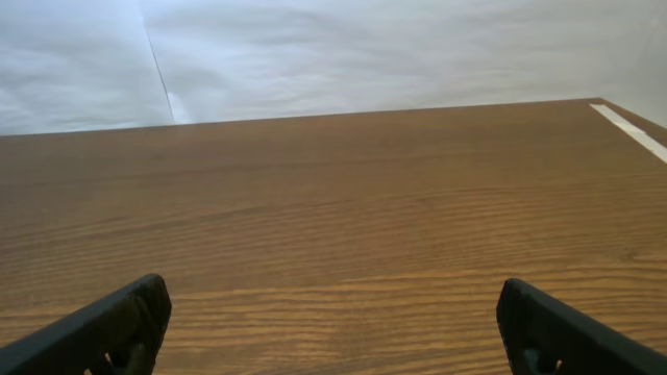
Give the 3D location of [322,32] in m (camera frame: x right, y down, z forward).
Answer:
(-0.015, -0.253, 0.543)

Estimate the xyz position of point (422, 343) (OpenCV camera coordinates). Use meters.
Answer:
(0.068, 0.114, 0.256)

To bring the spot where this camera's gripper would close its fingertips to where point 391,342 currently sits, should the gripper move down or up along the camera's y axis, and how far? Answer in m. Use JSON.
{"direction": "down", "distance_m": 0.084}

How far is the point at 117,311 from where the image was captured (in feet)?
0.254

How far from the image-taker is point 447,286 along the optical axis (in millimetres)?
298

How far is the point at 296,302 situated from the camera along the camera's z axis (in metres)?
0.291

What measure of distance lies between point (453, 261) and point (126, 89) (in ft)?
1.891

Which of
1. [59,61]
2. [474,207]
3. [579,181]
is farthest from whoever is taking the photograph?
[59,61]

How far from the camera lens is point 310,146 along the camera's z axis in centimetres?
52.7

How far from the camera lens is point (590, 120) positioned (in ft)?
1.858

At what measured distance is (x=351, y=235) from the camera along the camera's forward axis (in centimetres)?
35.7

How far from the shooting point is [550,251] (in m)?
0.327

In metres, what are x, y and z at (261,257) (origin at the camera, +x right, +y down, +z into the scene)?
(-0.070, 0.066, 0.336)

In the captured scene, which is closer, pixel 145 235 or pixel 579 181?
pixel 145 235

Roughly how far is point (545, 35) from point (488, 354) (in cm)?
56.0

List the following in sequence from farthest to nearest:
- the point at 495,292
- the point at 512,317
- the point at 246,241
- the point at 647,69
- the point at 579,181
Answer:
the point at 647,69
the point at 579,181
the point at 246,241
the point at 495,292
the point at 512,317

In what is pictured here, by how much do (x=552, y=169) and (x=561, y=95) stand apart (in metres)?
0.281

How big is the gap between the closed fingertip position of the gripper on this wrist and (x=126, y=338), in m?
0.053

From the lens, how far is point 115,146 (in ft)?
1.808

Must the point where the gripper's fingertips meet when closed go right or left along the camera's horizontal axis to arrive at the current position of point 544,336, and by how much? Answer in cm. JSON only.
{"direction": "right", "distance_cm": 4.8}

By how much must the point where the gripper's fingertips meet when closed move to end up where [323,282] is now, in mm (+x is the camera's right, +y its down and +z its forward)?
(-8, 52, 208)

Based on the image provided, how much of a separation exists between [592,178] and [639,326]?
0.225 m

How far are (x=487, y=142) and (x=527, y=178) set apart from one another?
105mm

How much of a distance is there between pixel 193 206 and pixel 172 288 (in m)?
0.125

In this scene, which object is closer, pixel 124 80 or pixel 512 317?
pixel 512 317

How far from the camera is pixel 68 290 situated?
31.3 cm
